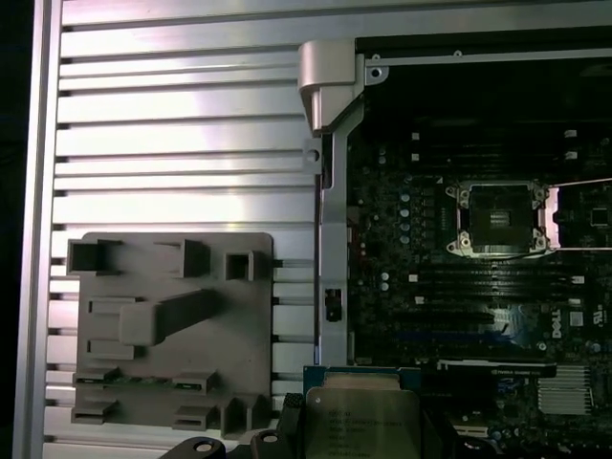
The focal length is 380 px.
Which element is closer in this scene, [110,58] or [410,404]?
[410,404]

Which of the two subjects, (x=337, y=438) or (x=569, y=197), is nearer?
(x=337, y=438)

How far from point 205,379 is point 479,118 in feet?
1.188

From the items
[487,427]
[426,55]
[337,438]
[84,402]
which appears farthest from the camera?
[84,402]

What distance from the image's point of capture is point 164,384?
1.266ft

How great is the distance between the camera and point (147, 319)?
26.4cm

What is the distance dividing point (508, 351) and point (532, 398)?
3.06 inches

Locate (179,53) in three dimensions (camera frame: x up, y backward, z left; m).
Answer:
(0.206, -0.425, 0.142)

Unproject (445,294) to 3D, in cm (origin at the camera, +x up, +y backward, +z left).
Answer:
(-5.6, -35.6, -13.2)

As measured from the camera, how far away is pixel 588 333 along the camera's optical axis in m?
0.343

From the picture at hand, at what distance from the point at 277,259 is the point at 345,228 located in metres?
0.183

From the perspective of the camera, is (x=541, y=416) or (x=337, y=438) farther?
(x=541, y=416)

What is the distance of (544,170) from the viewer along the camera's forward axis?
1.149 feet

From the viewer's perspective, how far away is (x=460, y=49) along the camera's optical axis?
225mm

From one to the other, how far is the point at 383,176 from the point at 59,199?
0.369m

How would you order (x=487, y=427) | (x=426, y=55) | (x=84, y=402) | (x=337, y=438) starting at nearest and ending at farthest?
1. (x=337, y=438)
2. (x=426, y=55)
3. (x=487, y=427)
4. (x=84, y=402)

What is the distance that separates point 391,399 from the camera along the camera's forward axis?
0.468ft

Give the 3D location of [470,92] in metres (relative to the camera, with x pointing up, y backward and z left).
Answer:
(0.105, -0.276, -0.122)

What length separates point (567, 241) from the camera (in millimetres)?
344

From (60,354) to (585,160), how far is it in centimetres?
57.9

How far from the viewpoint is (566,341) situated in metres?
0.345

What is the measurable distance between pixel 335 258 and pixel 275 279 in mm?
182

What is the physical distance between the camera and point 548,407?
34.0 centimetres
